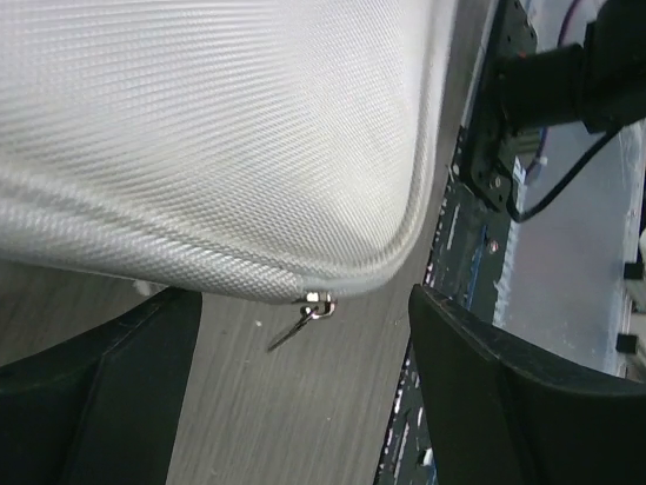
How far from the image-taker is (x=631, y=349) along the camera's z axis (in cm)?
69.2

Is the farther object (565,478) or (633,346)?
(633,346)

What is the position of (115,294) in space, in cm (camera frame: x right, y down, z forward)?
(-8.1, 2.1, 17.8)

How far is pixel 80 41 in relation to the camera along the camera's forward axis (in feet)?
0.28

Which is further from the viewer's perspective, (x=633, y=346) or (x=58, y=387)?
(x=633, y=346)

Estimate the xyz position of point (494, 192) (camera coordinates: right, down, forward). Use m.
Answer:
(0.146, -0.043, 0.395)

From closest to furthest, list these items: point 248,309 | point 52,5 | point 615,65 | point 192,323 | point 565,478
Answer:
point 565,478 → point 52,5 → point 192,323 → point 248,309 → point 615,65

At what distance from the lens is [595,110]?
33.6 centimetres

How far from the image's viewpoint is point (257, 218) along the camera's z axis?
0.11 m

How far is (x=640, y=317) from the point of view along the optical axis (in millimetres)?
789

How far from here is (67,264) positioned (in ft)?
0.30

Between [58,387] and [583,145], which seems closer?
[58,387]

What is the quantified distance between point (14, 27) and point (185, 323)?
76mm

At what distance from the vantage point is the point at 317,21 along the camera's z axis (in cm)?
12.6

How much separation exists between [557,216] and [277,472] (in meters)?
0.44

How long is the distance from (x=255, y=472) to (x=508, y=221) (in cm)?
31.5

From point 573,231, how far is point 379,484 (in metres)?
0.42

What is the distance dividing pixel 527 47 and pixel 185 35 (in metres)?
0.43

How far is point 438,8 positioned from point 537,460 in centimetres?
15.9

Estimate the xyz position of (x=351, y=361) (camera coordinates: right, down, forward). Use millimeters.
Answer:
(17, 71, 276)

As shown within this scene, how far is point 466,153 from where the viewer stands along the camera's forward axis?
371mm

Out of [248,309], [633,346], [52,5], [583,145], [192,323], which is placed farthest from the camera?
[633,346]

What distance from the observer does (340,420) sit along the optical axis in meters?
0.27
